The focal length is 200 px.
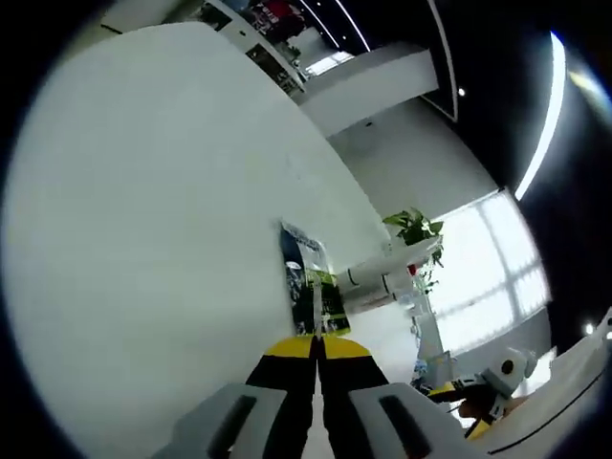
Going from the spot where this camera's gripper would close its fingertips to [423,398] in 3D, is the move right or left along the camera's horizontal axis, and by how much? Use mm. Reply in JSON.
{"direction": "right", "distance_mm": 38}

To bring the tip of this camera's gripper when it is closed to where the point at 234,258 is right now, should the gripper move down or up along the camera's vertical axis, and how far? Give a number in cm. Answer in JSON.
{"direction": "up", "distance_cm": 3.6}

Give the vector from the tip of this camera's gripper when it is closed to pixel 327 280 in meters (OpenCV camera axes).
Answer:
(0.021, 0.005, 0.166)

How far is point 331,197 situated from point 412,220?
28.12 inches

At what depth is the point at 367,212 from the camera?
105.4cm

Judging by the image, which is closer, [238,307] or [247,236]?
[238,307]

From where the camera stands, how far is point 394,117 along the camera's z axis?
2.875m

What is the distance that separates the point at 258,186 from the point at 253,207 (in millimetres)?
40

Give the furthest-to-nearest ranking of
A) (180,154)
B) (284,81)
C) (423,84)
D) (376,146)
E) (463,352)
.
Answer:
(376,146) → (284,81) → (423,84) → (463,352) → (180,154)

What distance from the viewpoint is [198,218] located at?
0.492 ft

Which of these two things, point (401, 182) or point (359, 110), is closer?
point (359, 110)

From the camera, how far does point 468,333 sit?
171.4 centimetres

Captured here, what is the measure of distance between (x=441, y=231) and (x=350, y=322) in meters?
2.488

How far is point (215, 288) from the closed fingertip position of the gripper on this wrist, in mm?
78

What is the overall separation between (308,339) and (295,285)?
0.127 metres

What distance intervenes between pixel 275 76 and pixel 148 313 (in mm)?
3296

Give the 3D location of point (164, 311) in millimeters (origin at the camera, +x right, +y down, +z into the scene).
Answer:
(-95, 43, 96)

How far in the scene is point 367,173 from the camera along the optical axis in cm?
288.3

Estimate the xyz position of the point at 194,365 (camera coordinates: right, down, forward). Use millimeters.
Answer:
(-78, 79, 95)

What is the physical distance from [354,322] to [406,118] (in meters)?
3.679

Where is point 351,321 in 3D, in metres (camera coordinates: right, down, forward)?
(0.063, 0.138, 0.331)

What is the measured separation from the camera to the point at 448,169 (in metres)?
2.275

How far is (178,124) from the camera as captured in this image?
6.04 inches

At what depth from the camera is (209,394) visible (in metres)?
0.092

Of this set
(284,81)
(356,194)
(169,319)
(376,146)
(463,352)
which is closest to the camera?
(169,319)

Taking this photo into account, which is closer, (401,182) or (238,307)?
(238,307)

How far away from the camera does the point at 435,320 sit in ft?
6.411
